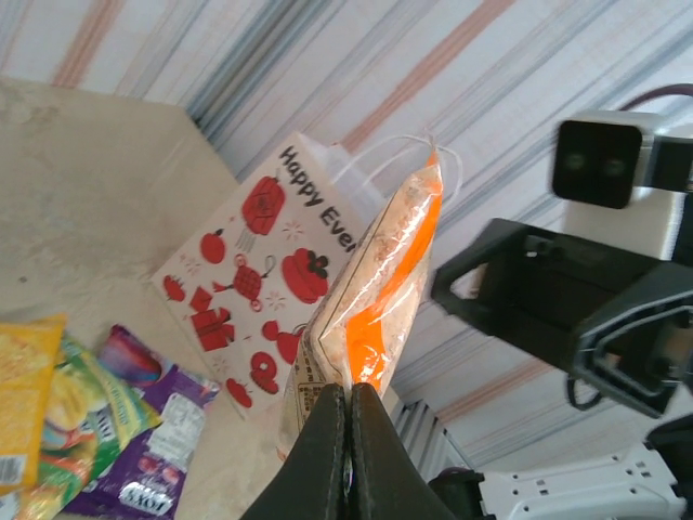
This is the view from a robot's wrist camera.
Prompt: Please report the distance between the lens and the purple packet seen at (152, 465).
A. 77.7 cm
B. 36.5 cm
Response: B

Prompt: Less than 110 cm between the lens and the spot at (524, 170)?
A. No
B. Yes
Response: B

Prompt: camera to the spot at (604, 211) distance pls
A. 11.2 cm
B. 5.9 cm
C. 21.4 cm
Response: C

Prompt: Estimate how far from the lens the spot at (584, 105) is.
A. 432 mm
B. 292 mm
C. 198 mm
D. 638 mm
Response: D

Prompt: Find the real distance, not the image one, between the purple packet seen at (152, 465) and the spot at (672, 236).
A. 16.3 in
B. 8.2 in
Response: A

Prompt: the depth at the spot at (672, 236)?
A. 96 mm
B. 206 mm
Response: B

